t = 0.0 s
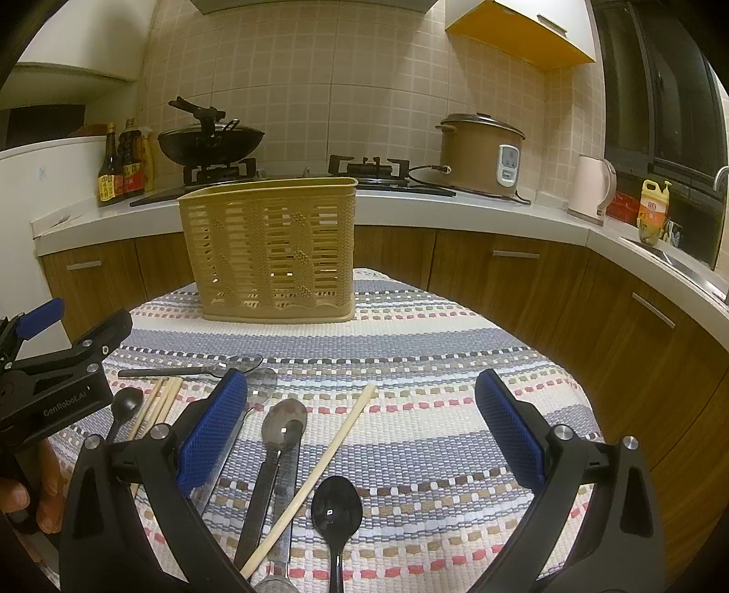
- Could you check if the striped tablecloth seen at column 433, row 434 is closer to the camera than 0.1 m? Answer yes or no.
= No
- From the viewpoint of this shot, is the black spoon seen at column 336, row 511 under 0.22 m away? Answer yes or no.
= Yes
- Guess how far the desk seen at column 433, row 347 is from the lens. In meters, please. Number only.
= 0.269
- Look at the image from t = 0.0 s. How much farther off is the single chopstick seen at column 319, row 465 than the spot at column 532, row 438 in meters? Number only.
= 0.093
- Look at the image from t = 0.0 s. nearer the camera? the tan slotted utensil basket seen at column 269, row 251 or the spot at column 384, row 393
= spot at column 384, row 393
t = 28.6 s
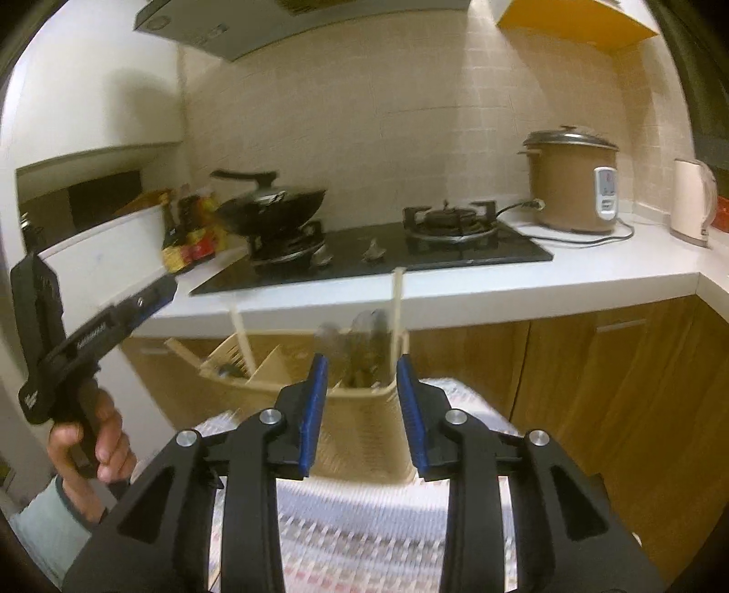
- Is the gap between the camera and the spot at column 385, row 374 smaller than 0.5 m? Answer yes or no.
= Yes
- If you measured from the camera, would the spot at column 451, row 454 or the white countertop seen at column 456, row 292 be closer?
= spot at column 451, row 454
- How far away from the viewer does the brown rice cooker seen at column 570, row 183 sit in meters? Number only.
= 0.457
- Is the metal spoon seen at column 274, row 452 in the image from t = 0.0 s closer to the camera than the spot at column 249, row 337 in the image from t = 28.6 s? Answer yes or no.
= Yes
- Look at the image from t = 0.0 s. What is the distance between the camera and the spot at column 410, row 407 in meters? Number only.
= 0.204
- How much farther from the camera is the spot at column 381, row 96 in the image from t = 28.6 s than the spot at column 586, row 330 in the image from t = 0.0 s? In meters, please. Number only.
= 0.154
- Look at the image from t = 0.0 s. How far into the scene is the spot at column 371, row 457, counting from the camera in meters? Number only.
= 0.166
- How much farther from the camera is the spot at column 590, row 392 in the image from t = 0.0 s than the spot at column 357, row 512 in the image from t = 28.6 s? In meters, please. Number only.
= 0.328
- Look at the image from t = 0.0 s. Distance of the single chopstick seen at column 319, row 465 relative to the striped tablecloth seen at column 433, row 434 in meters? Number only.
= 0.084
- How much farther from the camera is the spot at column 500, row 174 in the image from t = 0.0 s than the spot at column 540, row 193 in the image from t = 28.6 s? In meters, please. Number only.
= 0.114
